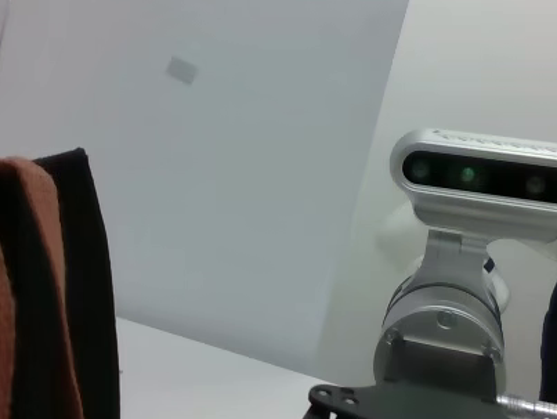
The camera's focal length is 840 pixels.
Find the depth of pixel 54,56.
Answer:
0.858 meters, roughly.
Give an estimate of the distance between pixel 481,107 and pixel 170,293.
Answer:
0.993 meters
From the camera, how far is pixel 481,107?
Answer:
It's roughly 1.674 meters from the lens.
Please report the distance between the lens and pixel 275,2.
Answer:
That's 0.831 meters.
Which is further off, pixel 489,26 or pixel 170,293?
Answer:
Probably pixel 489,26.
